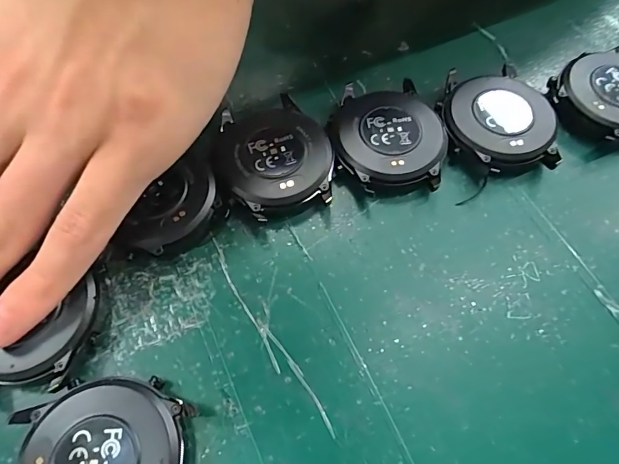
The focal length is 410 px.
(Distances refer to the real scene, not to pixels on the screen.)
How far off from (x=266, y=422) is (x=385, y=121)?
0.116 m

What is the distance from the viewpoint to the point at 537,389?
129 millimetres

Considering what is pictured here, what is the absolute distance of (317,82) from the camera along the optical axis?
7.35 inches

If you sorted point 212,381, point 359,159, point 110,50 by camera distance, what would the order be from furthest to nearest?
point 359,159 > point 212,381 > point 110,50

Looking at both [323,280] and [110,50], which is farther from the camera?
[323,280]

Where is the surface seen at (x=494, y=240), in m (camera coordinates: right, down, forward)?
(0.068, 0.003, 0.153)

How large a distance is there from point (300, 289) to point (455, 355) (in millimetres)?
56

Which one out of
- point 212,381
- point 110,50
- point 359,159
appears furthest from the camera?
point 359,159

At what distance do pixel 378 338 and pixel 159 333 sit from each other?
0.073m

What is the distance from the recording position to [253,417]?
12.8 cm

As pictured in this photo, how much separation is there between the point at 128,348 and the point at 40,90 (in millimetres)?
82

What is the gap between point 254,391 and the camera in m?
0.132

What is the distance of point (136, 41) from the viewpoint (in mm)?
113

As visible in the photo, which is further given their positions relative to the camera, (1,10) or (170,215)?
(170,215)

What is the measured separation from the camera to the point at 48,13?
0.112 m

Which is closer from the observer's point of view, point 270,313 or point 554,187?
point 270,313

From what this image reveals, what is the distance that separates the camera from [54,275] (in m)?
0.123

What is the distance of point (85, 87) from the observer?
0.376 feet

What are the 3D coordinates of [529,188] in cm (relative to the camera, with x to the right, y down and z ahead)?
(8.8, -1.7, 16.5)

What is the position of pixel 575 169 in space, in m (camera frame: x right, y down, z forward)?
(0.107, -0.025, 0.167)

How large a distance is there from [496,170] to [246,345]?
0.110 meters

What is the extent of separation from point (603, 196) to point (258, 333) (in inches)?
5.52

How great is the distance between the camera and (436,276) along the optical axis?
0.146m
